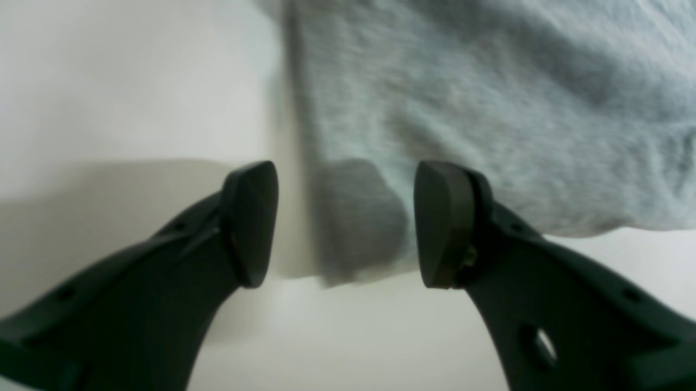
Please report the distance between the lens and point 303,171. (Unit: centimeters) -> 13.5 centimeters
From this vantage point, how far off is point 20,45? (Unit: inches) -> 4.7 inches
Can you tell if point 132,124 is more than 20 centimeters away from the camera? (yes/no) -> no
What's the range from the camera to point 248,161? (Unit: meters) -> 0.131 meters
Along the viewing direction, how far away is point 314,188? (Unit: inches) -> 5.3 inches
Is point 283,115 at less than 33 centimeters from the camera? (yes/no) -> yes
